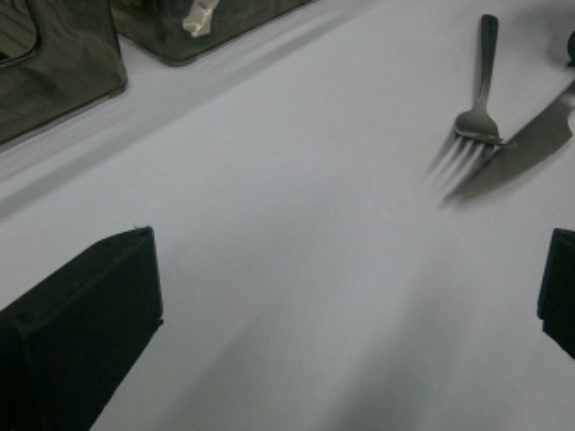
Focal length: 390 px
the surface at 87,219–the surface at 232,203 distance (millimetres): 53
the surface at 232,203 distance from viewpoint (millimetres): 158
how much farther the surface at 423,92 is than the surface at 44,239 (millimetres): 75
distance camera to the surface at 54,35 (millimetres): 156
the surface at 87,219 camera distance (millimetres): 149
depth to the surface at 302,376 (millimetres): 119
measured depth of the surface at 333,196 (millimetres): 164
